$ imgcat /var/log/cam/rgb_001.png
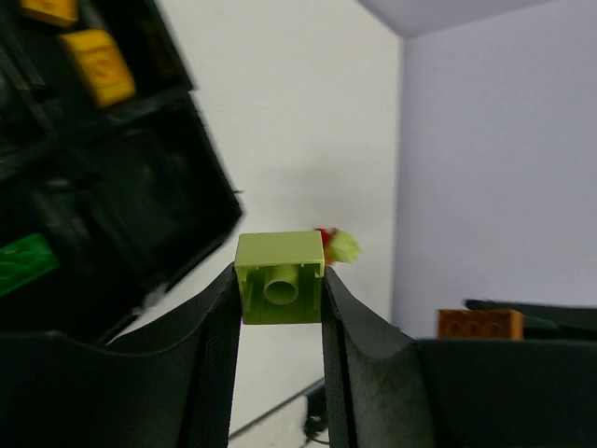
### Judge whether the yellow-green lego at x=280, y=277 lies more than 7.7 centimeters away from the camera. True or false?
True

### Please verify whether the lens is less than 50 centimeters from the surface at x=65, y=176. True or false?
True

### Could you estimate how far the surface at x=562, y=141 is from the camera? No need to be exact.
Roughly 68 centimeters

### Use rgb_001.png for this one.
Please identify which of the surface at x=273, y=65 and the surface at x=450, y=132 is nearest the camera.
The surface at x=273, y=65

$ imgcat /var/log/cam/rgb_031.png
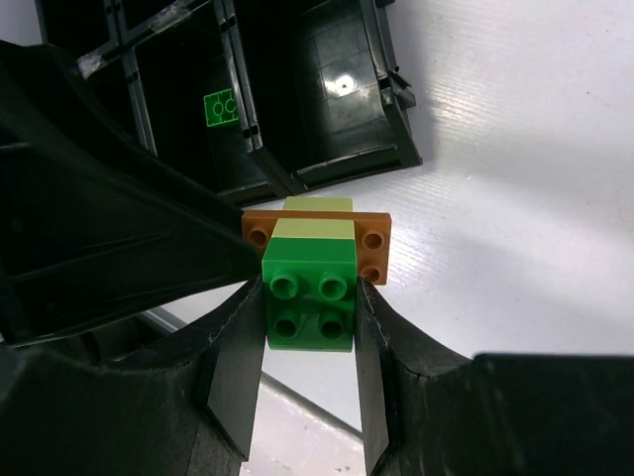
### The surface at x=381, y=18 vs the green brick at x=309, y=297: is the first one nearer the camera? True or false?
False

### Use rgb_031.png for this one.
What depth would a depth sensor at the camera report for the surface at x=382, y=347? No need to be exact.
Roughly 8 centimeters

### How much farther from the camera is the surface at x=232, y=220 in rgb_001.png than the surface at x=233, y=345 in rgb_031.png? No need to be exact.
30 centimeters

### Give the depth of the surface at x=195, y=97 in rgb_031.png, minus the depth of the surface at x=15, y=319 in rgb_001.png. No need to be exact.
13 centimeters

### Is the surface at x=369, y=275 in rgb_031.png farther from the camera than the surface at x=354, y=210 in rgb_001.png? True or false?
False

